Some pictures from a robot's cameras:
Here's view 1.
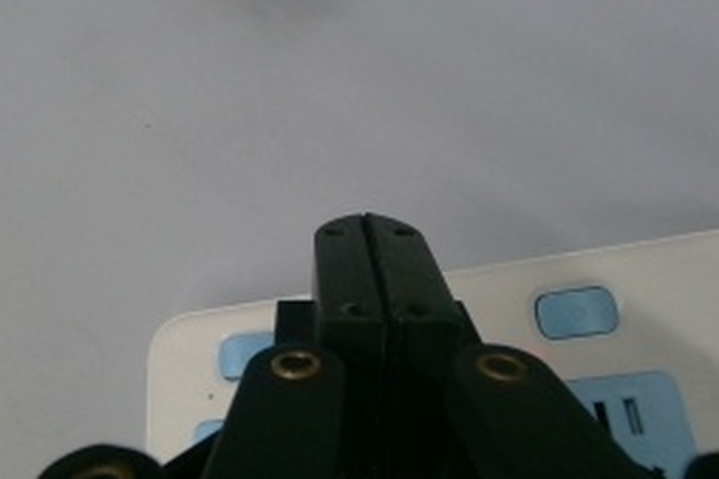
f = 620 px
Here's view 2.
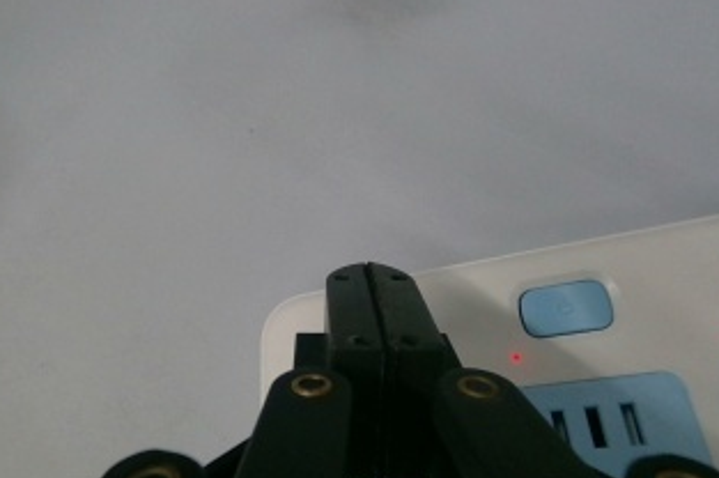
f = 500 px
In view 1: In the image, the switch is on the right.
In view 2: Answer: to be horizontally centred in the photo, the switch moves left.
